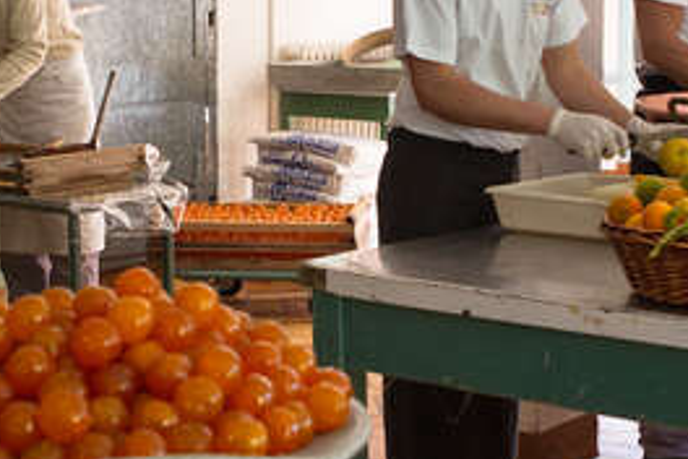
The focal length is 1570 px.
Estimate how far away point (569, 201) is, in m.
2.967
